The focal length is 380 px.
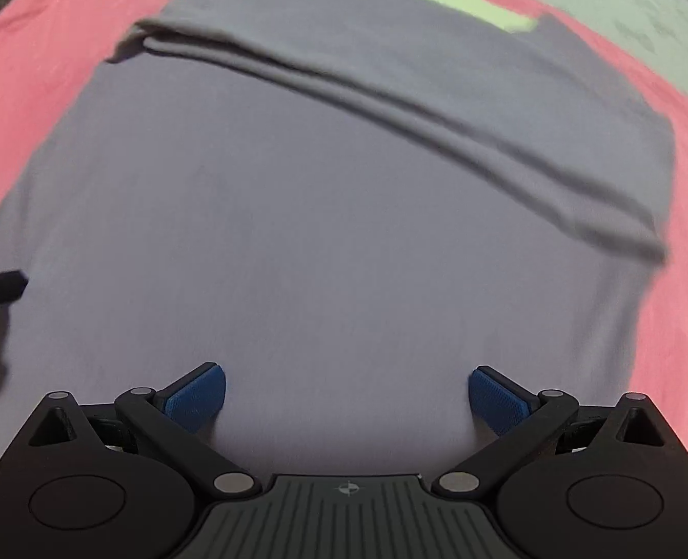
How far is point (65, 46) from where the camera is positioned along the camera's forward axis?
8.41 inches

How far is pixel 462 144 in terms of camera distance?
177 millimetres

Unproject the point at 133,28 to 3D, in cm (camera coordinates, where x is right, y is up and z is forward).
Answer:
(-14.2, 16.7, 18.6)

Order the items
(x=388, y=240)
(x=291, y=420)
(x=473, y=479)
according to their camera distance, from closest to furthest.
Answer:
(x=473, y=479) < (x=291, y=420) < (x=388, y=240)

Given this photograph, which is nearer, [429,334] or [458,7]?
[429,334]

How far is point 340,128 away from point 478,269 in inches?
3.69

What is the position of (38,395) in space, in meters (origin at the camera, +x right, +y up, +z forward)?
(-0.144, -0.054, 0.131)

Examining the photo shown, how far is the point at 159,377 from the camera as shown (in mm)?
140

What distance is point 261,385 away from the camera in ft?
0.468

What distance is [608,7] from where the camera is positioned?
256 mm

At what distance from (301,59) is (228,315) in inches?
5.57

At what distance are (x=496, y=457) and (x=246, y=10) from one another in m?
0.252

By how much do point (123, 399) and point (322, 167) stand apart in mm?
130

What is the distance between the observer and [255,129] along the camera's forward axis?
0.177 meters

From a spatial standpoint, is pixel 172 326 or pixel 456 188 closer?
pixel 172 326

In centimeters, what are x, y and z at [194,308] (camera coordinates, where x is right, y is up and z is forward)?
(-6.2, -1.2, 15.1)

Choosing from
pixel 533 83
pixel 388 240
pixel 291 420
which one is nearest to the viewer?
pixel 291 420

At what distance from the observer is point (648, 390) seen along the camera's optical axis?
148mm

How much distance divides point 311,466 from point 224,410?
0.040 metres

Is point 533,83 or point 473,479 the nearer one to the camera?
point 473,479

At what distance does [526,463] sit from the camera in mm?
63

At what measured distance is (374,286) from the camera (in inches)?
6.16

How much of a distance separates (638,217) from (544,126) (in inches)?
2.87
